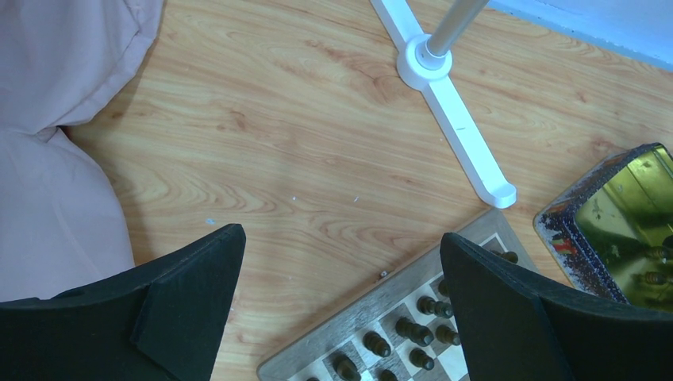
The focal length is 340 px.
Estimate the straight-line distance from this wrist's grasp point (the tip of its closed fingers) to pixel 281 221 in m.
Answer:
0.200

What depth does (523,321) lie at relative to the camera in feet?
0.261

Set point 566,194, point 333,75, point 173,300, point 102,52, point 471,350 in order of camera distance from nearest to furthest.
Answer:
point 173,300 < point 471,350 < point 102,52 < point 333,75 < point 566,194

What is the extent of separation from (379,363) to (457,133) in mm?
249

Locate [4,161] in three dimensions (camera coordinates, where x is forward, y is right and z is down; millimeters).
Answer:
(234, -233, -22)

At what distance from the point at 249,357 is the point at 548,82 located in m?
0.481

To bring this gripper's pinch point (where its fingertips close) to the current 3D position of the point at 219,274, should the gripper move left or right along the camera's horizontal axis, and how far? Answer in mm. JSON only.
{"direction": "left", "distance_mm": 43}

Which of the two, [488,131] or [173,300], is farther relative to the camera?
[488,131]

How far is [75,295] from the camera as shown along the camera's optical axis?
73 millimetres

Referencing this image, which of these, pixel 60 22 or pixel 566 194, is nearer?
pixel 60 22

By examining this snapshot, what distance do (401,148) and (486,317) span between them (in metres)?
0.297

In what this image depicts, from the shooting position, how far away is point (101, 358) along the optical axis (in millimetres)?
64

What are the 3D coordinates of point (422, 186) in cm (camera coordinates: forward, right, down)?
(38.0, 8.9, -0.9)

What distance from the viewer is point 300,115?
365mm

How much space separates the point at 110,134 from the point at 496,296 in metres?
0.356

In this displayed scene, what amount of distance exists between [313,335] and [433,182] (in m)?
0.204

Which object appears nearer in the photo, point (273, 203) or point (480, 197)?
point (273, 203)

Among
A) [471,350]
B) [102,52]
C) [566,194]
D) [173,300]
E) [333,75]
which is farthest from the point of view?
[566,194]

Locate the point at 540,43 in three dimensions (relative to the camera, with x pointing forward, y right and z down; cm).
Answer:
(45.6, 26.7, -20.3)

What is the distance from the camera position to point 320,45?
1.263 ft

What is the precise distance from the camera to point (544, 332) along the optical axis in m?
0.071

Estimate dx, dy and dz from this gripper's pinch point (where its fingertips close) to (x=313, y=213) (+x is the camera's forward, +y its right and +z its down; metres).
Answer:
(0.199, -0.028, 0.001)

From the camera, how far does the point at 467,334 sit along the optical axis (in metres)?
0.114

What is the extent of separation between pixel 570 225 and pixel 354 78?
10.95 inches

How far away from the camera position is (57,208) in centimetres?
25.5

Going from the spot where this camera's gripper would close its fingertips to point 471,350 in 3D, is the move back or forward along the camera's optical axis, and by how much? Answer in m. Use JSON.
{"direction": "back", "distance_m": 0.038}

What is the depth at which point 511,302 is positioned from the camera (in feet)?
0.280
